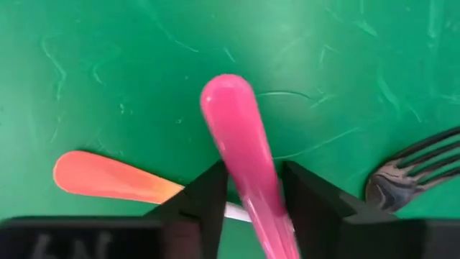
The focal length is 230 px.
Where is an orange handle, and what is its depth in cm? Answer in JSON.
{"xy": [108, 178], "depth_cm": 9.5}
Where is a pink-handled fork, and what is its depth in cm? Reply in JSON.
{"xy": [244, 155], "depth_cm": 8.8}
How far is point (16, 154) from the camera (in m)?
0.092
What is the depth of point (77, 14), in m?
0.083
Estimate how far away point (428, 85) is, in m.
0.092
